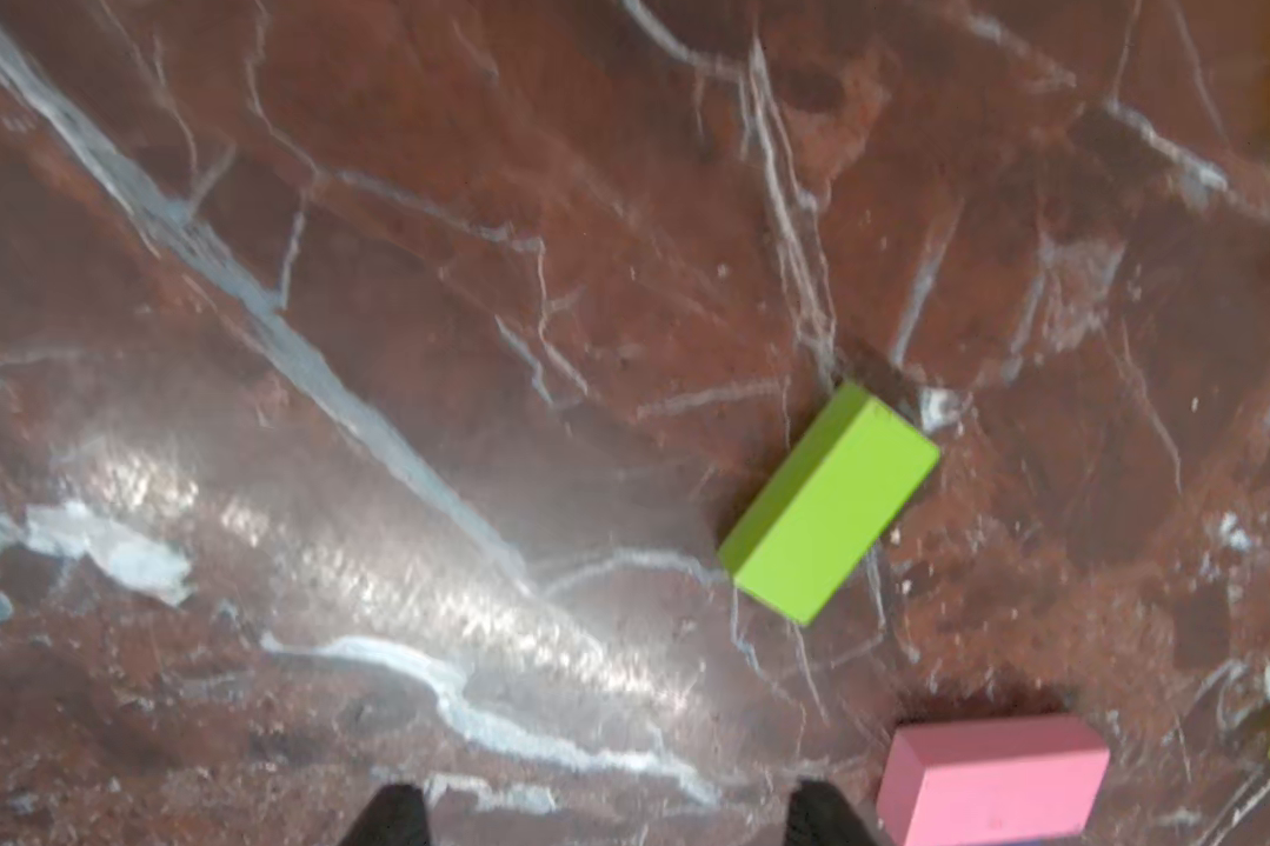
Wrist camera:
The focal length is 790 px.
Give me the width of the lime green block @ <859, 465>, please.
=> Close to 2.7 cm.
Tell me how long the lime green block @ <859, 465> is, end to end.
=> Roughly 5.0 cm.
